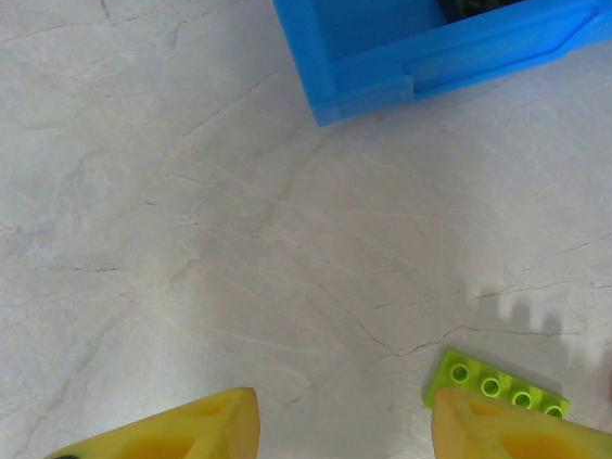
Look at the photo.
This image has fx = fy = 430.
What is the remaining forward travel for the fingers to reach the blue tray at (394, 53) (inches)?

4.3 in

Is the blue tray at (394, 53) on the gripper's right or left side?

right

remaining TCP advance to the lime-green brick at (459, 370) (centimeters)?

9.2 cm

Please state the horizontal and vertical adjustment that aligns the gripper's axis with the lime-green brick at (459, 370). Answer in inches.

2.3 in right, then 2.8 in down

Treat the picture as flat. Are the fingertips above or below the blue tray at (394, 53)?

below

